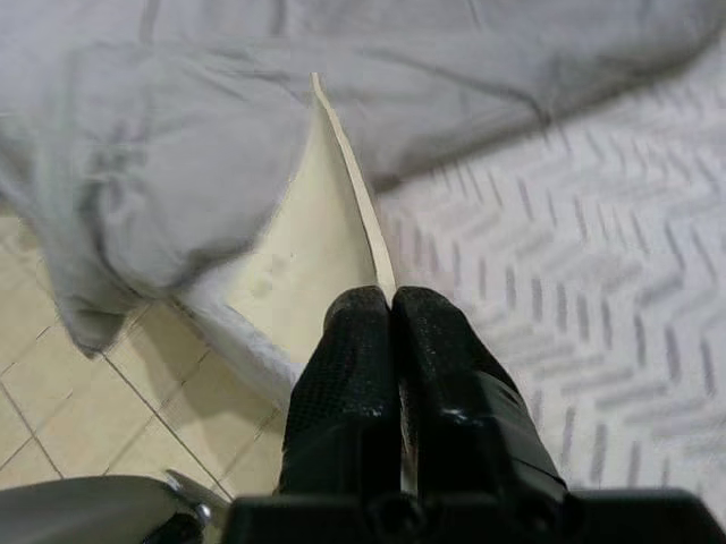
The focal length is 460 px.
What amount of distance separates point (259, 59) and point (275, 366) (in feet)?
1.003

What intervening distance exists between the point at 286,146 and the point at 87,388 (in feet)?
2.594

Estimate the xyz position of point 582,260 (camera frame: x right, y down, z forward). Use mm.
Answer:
(152, -6, 314)

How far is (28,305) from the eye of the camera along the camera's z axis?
1.067 metres

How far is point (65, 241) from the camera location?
1.418 feet

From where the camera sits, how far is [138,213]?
404mm

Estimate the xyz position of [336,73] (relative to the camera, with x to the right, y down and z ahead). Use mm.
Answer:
(-24, -183, 427)

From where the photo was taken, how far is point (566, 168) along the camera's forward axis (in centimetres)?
35.7

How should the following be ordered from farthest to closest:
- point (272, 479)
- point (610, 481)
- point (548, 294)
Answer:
point (272, 479) → point (548, 294) → point (610, 481)

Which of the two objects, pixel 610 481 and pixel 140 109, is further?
pixel 140 109

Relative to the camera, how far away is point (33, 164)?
17.70 inches

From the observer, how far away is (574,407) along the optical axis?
27.0 cm

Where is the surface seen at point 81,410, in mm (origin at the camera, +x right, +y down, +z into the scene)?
(-551, 278, 898)

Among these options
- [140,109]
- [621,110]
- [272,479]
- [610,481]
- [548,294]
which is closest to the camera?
[610,481]

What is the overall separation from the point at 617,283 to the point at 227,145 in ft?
1.084

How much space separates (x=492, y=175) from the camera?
0.367 metres

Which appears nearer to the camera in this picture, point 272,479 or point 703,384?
point 703,384

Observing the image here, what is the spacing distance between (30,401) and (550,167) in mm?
1077

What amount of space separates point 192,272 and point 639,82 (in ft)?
1.274

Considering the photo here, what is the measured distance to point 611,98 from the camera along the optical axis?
14.39 inches

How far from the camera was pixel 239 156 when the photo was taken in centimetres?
40.0

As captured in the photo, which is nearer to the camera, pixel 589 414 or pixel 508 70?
pixel 589 414

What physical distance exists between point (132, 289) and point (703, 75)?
1.736ft
